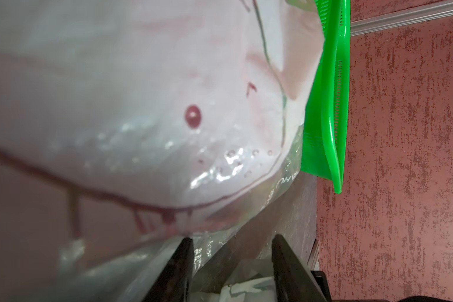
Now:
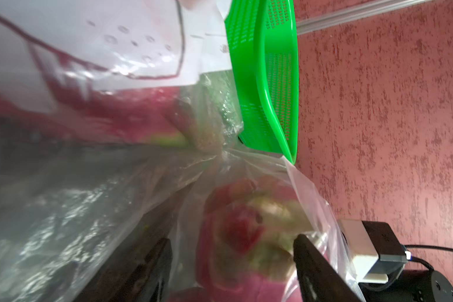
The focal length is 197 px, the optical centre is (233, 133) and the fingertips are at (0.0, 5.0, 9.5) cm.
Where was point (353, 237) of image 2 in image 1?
out of view
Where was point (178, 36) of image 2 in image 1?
[280, 135]
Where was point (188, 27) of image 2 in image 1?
[289, 119]
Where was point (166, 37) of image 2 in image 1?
[268, 143]
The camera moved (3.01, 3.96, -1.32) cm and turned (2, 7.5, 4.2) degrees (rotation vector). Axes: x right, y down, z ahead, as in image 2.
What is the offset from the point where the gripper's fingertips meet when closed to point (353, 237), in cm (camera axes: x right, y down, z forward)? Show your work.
Same point in image 1: out of view, so can't triangulate
Depth by eye ≈ 16.5 cm
Right of the camera ≈ 10.1 cm
Down from the camera ≈ 8.2 cm
From the fingertips = (right, down, depth) - fingertips = (10.1, 8.2, 16.5) - (0.0, 5.0, 9.5) = (10.1, 3.2, 7.0) cm
Between the fingers? no
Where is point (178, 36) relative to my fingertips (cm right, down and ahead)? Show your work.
Same point in image 1: (280, 135)
Lens distortion: small
Without the rotation = (280, 135) rotated by (-2, -7.5, -4.2) degrees = (254, 139)
Disparity in y = 139 - 36 = 103 px
Pixels from centre = 139 - 133 = 6 px
Depth = (focal length · move down - pixels from centre · move ahead) / disparity = (197 · 3.96 - 6 · (-1.32)) / 103 = (780.12 - (-7.92)) / 103 = 788.04 / 103 = 7.7 cm
Right of the camera ≈ -2.1 cm
Down from the camera ≈ -3.5 cm
From the fingertips = (right, down, depth) - fingertips = (-2.1, -3.5, 7.7) - (0.0, 5.0, 9.5) = (-2.1, -8.5, -1.8) cm
Between the fingers? no
